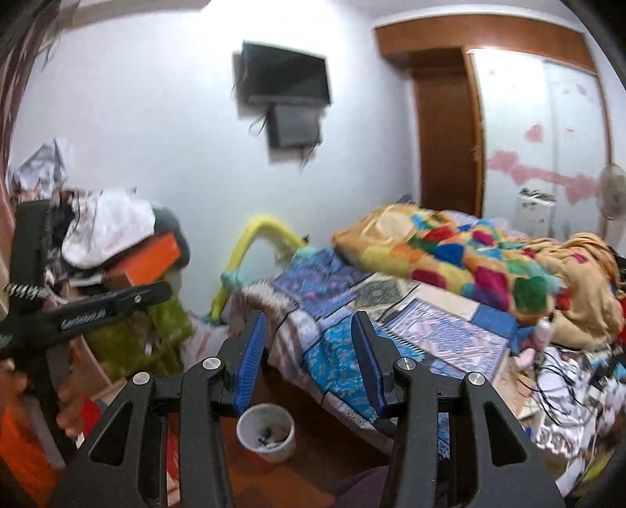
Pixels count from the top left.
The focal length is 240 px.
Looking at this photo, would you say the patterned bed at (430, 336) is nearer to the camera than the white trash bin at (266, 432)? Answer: yes
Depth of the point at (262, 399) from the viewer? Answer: 90.2 centimetres
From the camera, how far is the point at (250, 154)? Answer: 133.0 centimetres
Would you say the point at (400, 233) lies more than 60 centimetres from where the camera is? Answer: yes
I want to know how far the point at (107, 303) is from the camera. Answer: 11.3 centimetres
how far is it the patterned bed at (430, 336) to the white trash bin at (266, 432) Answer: 68.1 centimetres
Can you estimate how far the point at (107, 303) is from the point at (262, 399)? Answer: 98.0 centimetres
